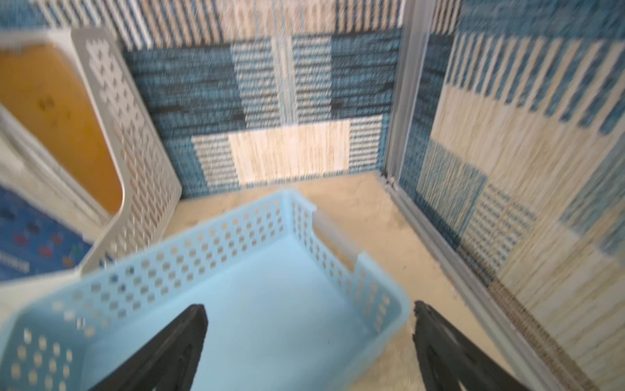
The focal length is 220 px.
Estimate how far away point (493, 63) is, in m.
0.271
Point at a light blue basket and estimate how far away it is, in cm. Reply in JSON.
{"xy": [304, 319], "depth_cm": 26.2}
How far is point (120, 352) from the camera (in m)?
0.245
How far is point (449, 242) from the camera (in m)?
0.387
